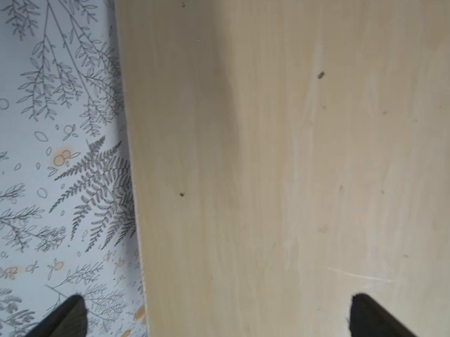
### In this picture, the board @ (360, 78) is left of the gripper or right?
Right, no doubt.

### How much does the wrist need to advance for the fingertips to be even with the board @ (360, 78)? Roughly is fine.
Roughly 9cm ahead of the tips.

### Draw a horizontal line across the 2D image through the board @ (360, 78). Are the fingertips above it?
No.

